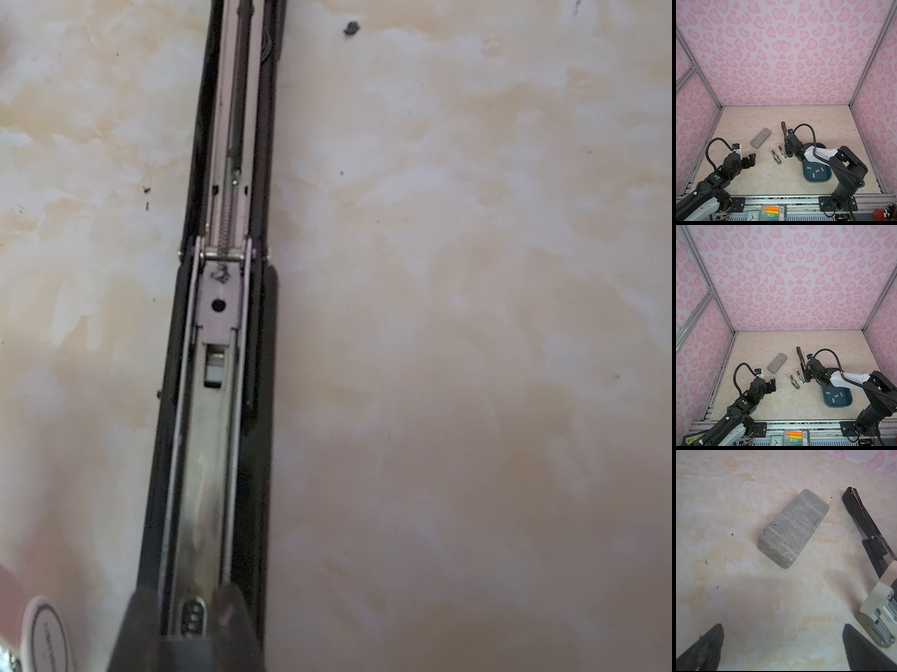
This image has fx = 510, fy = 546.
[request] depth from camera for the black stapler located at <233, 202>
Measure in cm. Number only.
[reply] 14.0
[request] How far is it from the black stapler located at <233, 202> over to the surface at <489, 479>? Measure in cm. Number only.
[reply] 10.0
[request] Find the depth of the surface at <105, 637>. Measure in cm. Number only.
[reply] 13.2
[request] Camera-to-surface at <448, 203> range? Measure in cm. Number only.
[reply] 18.0
